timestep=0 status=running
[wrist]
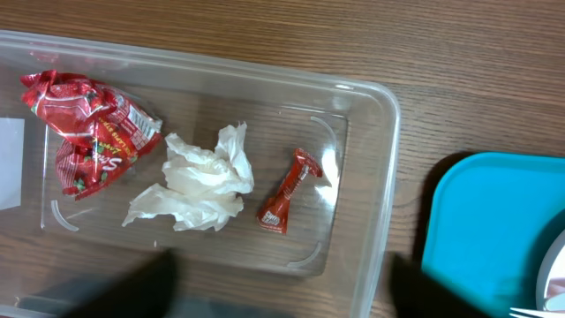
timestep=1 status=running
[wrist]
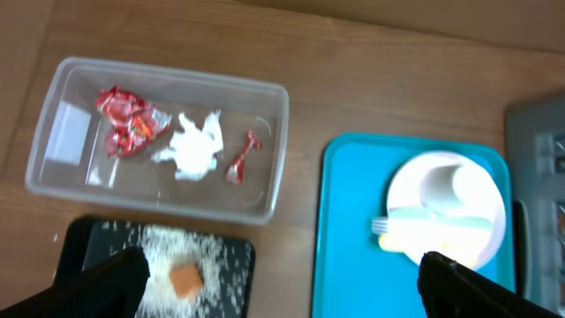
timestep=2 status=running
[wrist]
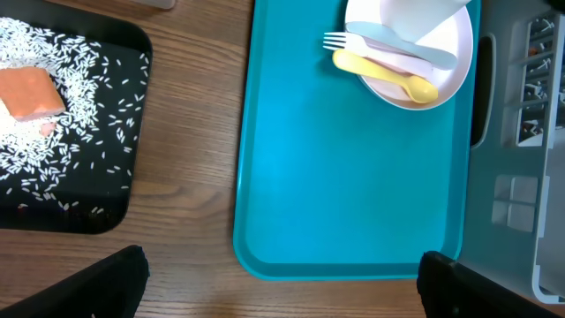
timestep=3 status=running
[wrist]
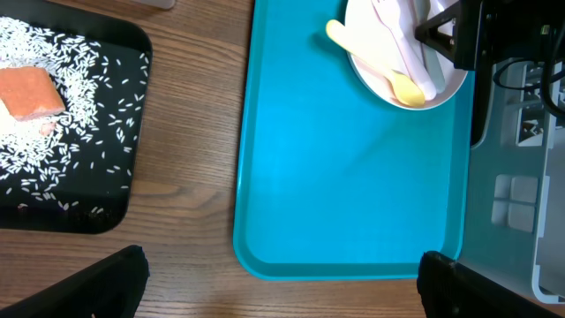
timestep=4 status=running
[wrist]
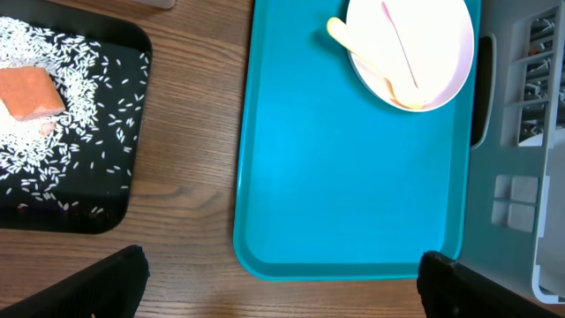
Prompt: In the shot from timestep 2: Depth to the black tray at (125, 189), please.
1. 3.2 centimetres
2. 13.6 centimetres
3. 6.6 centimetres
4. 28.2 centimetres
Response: 4

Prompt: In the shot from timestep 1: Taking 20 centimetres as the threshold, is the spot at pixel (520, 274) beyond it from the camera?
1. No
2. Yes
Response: 2

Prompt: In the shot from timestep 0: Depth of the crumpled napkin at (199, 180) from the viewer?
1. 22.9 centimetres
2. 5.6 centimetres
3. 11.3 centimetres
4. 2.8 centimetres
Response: 1

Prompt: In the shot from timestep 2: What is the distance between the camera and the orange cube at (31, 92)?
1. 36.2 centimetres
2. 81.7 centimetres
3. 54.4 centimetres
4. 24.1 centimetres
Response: 4

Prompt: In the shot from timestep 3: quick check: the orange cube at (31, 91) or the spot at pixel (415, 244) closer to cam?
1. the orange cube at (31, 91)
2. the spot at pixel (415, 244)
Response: 1

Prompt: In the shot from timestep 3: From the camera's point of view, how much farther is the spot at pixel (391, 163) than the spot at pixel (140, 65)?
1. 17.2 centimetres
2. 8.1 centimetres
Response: 2

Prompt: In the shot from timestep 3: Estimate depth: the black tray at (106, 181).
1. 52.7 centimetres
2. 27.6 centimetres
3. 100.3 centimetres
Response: 2

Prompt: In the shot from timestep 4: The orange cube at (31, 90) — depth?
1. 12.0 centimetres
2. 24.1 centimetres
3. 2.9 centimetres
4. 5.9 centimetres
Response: 2

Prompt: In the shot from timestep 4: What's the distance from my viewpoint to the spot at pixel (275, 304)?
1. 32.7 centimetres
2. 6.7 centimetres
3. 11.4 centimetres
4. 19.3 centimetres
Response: 1

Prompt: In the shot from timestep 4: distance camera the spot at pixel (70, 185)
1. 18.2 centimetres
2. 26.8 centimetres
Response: 2

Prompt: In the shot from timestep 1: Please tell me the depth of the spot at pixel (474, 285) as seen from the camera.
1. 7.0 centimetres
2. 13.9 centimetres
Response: 1

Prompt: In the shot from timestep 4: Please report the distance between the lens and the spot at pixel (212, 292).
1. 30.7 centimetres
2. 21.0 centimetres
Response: 1

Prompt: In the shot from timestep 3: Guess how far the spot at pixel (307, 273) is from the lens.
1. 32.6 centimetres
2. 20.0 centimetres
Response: 1

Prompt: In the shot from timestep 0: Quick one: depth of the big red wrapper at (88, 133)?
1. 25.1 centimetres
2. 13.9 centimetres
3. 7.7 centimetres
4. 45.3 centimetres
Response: 1

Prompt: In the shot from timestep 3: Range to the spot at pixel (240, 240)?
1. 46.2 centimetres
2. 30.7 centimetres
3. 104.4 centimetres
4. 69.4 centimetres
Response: 2

